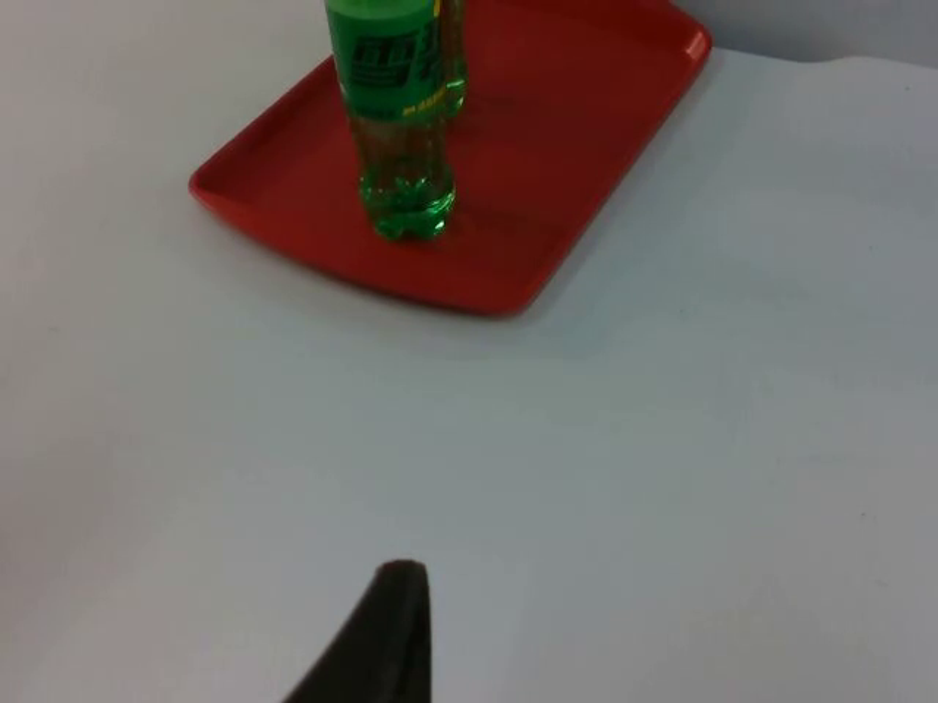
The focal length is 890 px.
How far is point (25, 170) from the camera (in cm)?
64.3
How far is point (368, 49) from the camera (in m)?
0.471
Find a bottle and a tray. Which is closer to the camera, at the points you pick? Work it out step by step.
Bottle: at (386, 40), depth: about 46.6 cm
Tray: at (575, 81), depth: about 68.1 cm
Depths: 46.6 < 68.1
Closer to the camera: bottle
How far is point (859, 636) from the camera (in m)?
0.398
